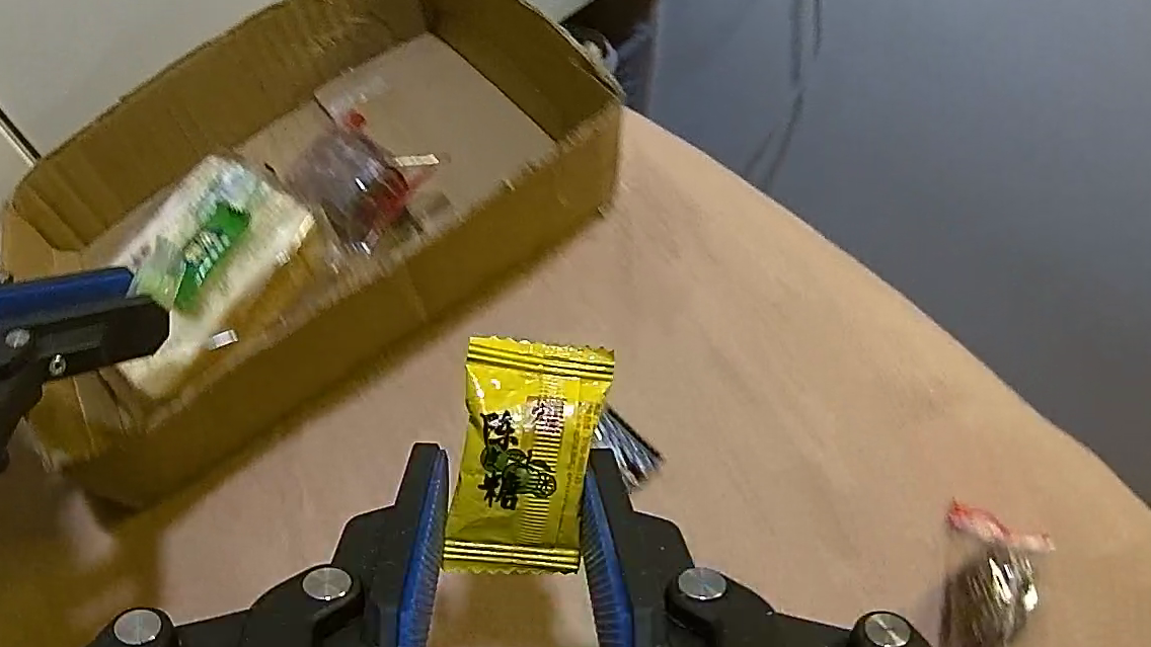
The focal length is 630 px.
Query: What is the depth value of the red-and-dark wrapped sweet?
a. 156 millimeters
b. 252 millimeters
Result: a
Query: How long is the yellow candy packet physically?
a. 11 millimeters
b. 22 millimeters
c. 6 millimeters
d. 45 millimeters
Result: d
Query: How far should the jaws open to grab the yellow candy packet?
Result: 23 millimeters
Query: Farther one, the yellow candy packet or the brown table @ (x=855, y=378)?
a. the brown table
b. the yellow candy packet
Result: a
